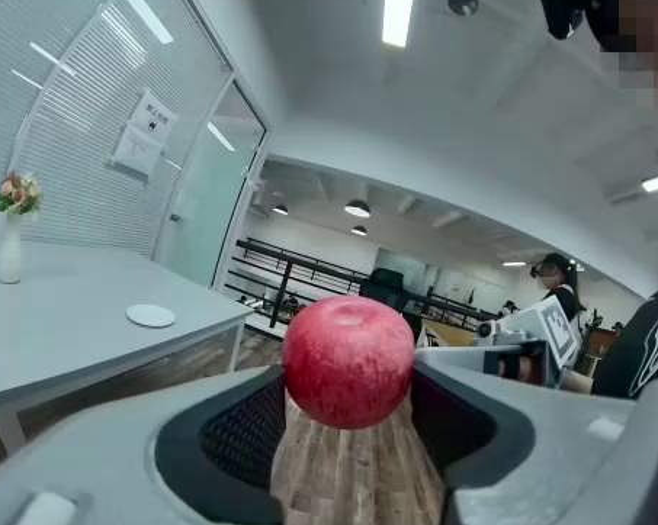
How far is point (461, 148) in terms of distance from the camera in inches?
89.93

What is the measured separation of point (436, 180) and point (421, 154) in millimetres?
379

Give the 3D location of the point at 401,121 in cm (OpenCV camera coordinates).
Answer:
(88.7, -181.7, 239.0)

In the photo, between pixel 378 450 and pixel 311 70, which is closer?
pixel 378 450

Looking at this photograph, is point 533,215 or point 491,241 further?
point 491,241

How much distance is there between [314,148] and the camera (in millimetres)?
2534

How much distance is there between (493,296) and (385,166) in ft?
13.587

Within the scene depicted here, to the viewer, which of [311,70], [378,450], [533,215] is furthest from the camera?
[311,70]

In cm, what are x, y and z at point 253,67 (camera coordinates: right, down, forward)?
(-80.0, -190.6, 169.4)

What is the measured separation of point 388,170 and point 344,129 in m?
0.778

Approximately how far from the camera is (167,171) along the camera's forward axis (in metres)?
1.393

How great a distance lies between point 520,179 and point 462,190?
3.188 feet

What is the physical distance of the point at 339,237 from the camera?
472.5 cm

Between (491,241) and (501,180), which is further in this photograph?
(491,241)

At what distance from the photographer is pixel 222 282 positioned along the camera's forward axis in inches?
101.80

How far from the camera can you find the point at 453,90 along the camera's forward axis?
7.239 feet

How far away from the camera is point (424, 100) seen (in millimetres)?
2336

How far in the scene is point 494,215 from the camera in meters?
2.216

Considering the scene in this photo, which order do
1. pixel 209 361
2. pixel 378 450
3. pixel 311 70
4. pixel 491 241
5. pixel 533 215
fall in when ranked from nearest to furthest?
pixel 378 450 → pixel 209 361 → pixel 533 215 → pixel 311 70 → pixel 491 241

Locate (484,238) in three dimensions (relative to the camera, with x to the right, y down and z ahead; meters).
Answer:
(3.562, -0.551, 4.282)

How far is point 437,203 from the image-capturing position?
7.990ft

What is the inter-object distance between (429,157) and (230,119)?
225.5cm

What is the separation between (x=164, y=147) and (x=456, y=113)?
324.7cm
